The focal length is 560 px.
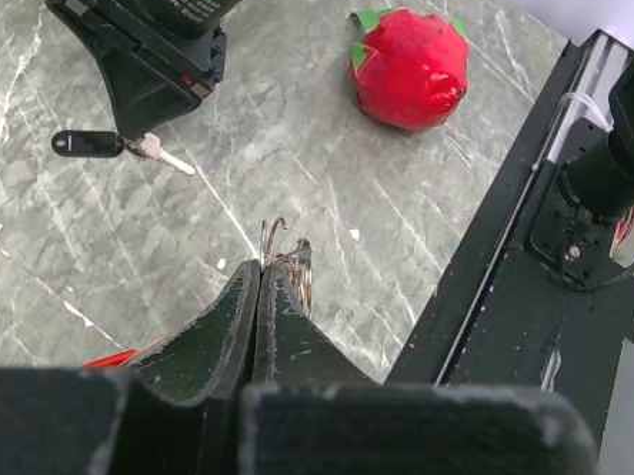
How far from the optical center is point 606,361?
443mm

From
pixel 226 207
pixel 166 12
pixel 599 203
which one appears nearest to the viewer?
pixel 166 12

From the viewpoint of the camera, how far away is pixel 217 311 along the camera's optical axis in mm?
106

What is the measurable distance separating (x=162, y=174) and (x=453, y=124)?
277 mm

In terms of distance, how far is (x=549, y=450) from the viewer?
0.106 feet

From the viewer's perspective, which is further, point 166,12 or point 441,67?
point 441,67

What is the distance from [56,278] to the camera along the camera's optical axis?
33.3cm

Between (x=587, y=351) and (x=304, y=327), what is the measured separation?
1.332ft

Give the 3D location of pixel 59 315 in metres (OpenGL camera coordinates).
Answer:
(-0.152, -0.046, -0.324)

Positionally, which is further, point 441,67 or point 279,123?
point 279,123

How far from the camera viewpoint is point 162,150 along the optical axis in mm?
401

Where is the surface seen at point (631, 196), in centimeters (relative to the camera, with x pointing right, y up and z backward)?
(26.0, 3.5, -47.2)

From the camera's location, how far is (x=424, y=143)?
0.498 metres

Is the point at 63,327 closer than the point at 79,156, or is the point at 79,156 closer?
the point at 63,327

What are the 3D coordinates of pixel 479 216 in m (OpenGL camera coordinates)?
(0.137, 0.019, -0.481)

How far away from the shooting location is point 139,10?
0.907ft

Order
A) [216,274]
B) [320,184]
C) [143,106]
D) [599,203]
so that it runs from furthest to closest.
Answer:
[599,203] → [320,184] → [216,274] → [143,106]

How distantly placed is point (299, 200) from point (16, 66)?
0.761 feet

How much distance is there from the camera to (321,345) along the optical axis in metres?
0.092

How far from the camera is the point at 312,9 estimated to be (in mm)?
537

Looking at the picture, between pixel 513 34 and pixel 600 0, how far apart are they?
0.138 m

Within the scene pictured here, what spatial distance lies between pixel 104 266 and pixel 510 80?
45.2 centimetres

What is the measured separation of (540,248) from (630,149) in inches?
3.99
